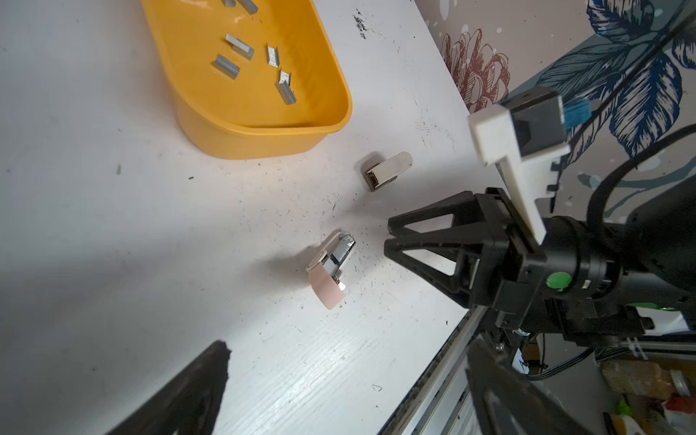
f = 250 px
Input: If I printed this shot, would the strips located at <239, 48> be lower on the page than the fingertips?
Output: no
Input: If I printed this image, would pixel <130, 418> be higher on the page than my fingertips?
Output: no
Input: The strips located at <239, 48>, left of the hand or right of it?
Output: left
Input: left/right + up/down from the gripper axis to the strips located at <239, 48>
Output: 11.3 cm left, then 11.8 cm up
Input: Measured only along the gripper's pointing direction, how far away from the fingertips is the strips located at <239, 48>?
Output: roughly 25.6 cm
